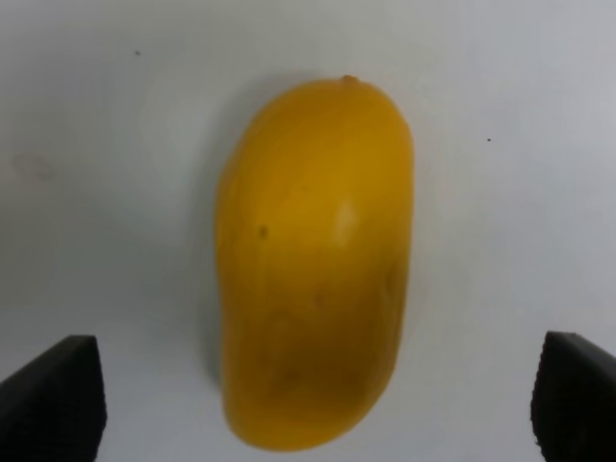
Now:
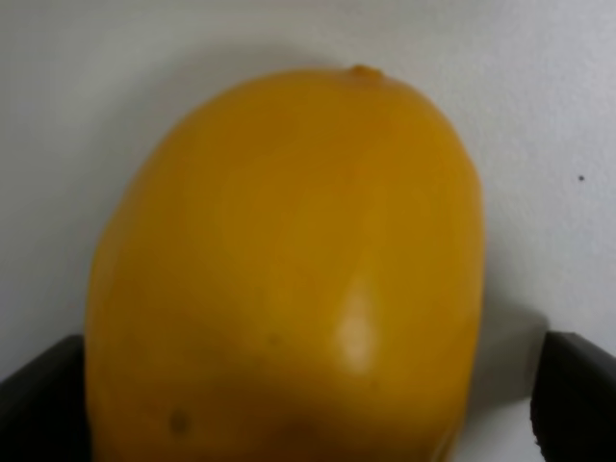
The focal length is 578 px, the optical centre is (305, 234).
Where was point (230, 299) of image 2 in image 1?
[289, 175]
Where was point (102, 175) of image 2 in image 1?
[216, 145]
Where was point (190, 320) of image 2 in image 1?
[270, 187]
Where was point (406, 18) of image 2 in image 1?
[385, 46]
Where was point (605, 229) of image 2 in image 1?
[514, 164]
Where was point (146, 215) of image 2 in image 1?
[248, 142]
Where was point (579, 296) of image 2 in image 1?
[504, 208]
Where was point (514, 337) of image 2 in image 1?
[466, 237]
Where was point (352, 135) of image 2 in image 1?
[348, 99]
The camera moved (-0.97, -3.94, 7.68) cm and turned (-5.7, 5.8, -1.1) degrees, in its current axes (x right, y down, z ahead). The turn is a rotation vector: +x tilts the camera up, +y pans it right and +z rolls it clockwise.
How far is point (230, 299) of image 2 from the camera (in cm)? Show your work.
Match in image 1: (289, 175)
Lens distortion: small
With the camera's turn undone = (289, 175) rotated by (5.7, -5.8, 1.1) degrees = (231, 114)
Shift in y = 114 - 299 = -185 px
Pixels from centre = 114 - 234 = -120 px
Depth = (focal length * move down - pixels from centre * move ahead) / shift = (578 * (-3.94) - (-120) * 7.68) / (-185) = (-2277.32 - (-921.6)) / (-185) = -1355.72 / (-185) = 7.3 cm
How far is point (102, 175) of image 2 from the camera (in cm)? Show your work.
Match in image 1: (216, 145)
Lens distortion: small
With the camera's turn undone = (216, 145) rotated by (5.7, -5.8, 1.1) degrees = (155, 80)
Shift in y = 80 - 175 = -95 px
Pixels from centre = 80 - 234 = -154 px
Depth = (focal length * move down - pixels from centre * move ahead) / shift = (578 * (-3.94) - (-154) * 7.68) / (-95) = (-2277.32 - (-1182.72)) / (-95) = -1094.6 / (-95) = 11.5 cm
